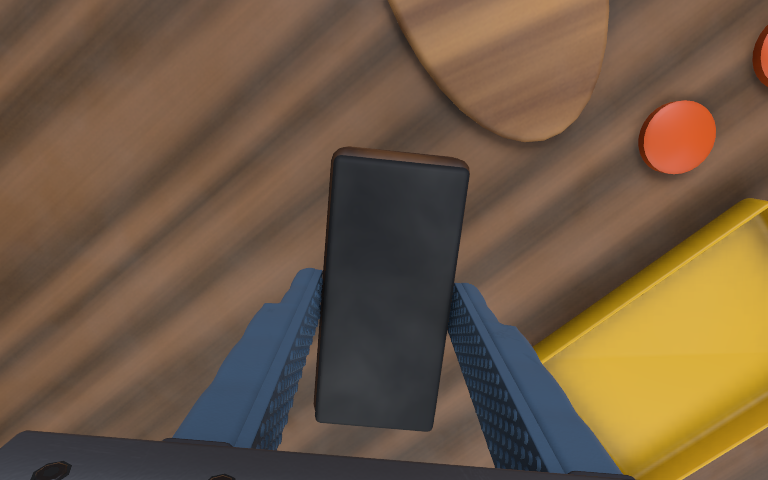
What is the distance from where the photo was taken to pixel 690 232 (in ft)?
0.951

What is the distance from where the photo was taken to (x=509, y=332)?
0.507ft

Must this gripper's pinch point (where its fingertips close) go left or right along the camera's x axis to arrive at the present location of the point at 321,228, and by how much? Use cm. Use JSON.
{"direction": "left", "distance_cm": 4.2}

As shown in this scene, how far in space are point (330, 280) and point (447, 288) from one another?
0.050m

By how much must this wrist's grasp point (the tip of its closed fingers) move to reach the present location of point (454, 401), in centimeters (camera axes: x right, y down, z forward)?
(5.0, 8.9, 11.1)

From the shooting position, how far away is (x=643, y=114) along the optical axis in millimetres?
272

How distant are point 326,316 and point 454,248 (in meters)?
0.063

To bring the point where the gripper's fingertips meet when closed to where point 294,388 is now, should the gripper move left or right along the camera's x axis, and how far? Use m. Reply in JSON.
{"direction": "left", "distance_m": 0.030}

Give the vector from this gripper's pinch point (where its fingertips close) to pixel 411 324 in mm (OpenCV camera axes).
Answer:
(11, 9, -13)

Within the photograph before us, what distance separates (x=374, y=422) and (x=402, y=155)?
0.401 ft

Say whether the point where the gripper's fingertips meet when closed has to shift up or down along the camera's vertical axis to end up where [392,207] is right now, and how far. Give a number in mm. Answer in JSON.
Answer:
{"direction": "up", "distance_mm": 41}

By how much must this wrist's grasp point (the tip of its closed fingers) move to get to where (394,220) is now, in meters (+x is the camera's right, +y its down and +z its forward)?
(0.003, -0.036, -0.024)

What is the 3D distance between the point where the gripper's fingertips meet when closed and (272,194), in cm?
11.9

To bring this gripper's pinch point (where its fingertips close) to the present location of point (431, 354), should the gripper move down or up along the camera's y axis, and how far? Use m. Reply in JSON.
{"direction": "down", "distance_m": 0.023}

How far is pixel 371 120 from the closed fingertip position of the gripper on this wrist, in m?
0.121

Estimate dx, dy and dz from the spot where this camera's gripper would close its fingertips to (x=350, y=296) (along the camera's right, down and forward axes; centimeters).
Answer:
(-1.5, -0.4, -1.6)

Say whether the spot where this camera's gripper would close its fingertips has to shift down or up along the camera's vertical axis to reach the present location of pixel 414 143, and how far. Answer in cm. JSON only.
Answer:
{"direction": "up", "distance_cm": 8.8}

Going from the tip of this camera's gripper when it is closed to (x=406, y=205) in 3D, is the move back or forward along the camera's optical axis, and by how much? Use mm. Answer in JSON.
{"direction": "back", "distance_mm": 25}

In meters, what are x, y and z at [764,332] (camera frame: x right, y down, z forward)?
(0.263, 0.064, 0.304)

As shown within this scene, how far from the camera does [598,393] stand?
31.4 centimetres
